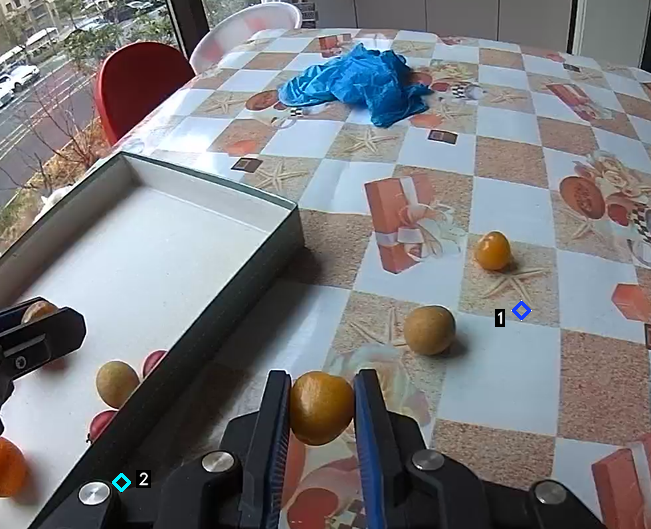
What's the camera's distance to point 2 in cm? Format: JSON {"result_cm": 18}
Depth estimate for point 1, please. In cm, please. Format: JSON {"result_cm": 22}
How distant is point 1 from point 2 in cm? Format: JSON {"result_cm": 25}
